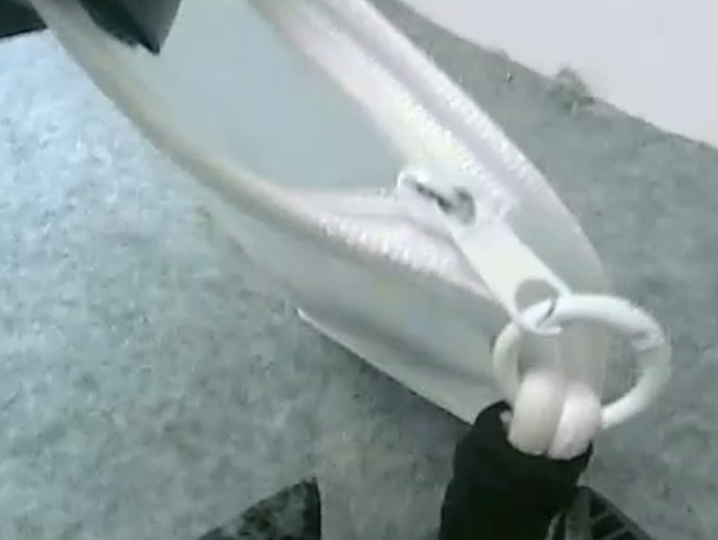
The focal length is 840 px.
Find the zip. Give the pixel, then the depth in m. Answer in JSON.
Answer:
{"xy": [335, 66], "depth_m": 0.153}

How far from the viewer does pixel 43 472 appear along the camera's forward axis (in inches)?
12.01

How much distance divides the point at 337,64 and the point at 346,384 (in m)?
0.210

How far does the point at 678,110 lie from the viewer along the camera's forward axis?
1.755ft

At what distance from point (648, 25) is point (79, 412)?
411 mm

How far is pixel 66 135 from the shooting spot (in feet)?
1.657

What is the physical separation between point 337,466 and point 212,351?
8.3 centimetres

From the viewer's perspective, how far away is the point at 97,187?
0.460 metres

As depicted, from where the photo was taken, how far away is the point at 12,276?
1.303 ft

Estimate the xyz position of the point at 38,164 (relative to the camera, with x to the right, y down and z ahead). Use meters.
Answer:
(-0.176, -0.057, 0.477)

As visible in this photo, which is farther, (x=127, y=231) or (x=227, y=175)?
(x=127, y=231)

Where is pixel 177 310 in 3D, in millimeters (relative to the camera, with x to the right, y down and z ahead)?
(-82, 18, 381)

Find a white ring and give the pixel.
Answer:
(603,310)

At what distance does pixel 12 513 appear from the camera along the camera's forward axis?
11.45 inches

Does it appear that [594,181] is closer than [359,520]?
No

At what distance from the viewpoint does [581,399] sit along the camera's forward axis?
13.3 cm

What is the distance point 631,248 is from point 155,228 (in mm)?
244

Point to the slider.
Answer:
(436, 198)

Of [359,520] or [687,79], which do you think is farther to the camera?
[687,79]

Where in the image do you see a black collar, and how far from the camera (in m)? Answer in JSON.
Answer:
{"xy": [505, 488], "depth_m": 0.128}

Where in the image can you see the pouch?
[279, 112]

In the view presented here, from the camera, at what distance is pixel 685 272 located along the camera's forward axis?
16.41 inches
